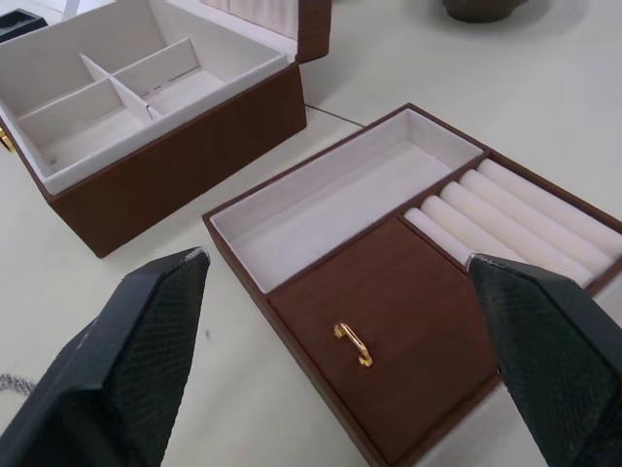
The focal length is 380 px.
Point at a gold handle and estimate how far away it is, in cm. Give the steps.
Location: (342, 330)
Edges: (337, 325), (372, 364)
Size in pixels = √((372 − 337)² + (364 − 325)²) = 52 px
Real size ≈ 2.0 cm
Depth = focal length × real size ÷ size in pixels = 380 × 2.0 ÷ 52 = 14.6 cm
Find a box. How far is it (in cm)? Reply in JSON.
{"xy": [137, 102], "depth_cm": 28.2}
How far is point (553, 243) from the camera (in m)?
0.175
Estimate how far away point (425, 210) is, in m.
0.199
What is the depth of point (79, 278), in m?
0.216
